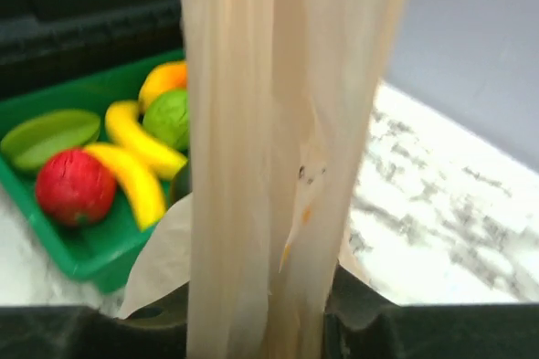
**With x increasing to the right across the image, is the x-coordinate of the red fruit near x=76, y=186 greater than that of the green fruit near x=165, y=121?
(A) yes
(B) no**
(B)

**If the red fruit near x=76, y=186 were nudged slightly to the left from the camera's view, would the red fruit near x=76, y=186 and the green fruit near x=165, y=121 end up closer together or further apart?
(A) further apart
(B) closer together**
(A)

